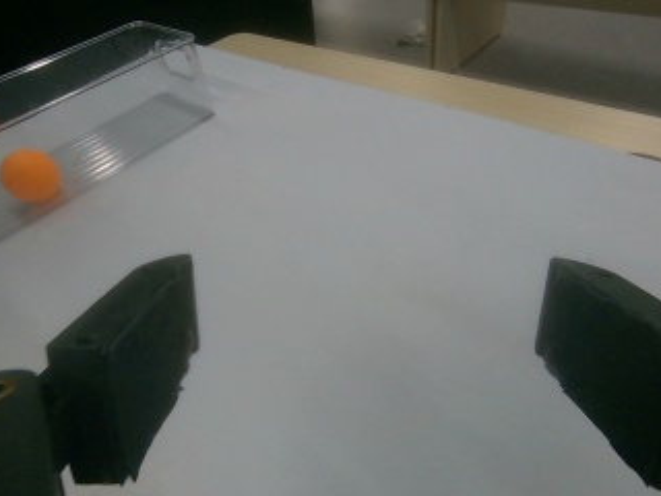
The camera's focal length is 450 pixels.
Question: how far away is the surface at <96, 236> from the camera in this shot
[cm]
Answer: Estimated at 32.3 centimeters.

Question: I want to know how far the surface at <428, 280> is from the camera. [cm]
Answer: Roughly 25.9 centimeters.

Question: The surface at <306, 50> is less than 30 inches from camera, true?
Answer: Yes.

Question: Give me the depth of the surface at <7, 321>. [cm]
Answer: Close to 27.3 centimeters.

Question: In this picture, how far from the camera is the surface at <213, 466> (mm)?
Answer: 197 millimeters or so.

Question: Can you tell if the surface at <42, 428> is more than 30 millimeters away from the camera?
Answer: Yes.

